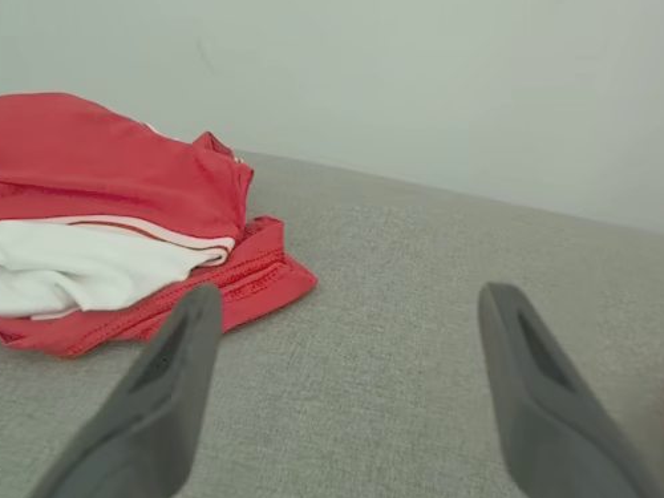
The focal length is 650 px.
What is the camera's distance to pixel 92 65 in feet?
2.213

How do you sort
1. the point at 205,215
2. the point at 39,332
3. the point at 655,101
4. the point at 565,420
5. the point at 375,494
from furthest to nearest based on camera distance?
the point at 655,101, the point at 205,215, the point at 39,332, the point at 375,494, the point at 565,420

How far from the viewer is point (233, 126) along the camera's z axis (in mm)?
664

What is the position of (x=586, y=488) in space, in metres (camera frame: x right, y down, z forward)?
(0.028, 0.026, 0.069)

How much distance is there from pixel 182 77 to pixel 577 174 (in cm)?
39.3

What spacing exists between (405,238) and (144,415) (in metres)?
0.303

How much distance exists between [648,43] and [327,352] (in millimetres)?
430

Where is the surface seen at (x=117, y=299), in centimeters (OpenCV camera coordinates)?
(-8.9, 2.1, 27.2)

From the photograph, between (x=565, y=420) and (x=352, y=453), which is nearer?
(x=565, y=420)

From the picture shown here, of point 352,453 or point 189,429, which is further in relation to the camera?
point 352,453

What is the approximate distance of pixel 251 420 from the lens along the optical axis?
24.6 centimetres

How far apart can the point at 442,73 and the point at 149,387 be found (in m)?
0.549

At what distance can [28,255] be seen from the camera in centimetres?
28.2

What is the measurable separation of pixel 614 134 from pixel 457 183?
0.146m

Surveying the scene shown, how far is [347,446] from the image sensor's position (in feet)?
0.778

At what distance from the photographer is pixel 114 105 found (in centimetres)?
68.7

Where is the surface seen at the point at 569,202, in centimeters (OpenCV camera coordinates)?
(22.6, -4.4, 61.1)

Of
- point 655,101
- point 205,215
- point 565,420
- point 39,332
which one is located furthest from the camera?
point 655,101

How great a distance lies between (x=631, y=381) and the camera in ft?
0.907

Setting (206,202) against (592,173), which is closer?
(206,202)

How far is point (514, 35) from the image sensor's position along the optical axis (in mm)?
562

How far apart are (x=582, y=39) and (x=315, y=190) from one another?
0.288 m

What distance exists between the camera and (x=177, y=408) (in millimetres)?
85
